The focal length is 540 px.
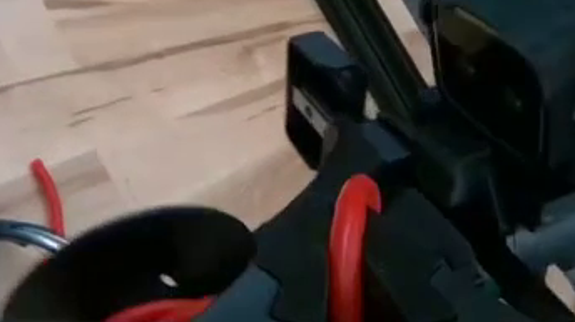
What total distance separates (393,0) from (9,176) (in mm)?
486

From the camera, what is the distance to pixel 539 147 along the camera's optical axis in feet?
0.526

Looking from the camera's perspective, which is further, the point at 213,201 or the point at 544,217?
the point at 213,201

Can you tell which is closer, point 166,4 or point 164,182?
point 164,182

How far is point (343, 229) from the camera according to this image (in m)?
0.085

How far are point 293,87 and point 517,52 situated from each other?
116mm

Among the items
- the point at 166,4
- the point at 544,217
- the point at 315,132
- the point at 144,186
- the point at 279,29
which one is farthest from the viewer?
the point at 279,29

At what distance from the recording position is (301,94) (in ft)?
0.795

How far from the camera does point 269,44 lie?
16.35 inches

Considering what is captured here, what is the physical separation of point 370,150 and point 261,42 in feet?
0.800

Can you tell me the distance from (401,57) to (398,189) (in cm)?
36.4

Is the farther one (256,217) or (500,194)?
(256,217)

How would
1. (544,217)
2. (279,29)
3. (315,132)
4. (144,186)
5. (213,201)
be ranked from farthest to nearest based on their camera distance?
(279,29) > (213,201) > (144,186) > (315,132) > (544,217)

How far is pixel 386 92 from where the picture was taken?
1.615ft

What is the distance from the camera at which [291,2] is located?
18.23 inches

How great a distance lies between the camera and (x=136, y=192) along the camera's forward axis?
28.0 centimetres

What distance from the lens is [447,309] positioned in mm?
62

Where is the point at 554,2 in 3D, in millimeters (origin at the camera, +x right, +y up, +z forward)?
(75, 45, 152)

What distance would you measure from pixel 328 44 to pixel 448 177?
84 millimetres

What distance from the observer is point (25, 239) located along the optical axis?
22.2 centimetres

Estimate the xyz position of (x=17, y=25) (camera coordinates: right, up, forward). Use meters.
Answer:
(-0.139, 0.069, 0.266)

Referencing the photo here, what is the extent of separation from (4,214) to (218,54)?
0.607 ft

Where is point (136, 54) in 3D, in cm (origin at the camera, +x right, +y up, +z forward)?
(-9.1, 6.4, 31.6)
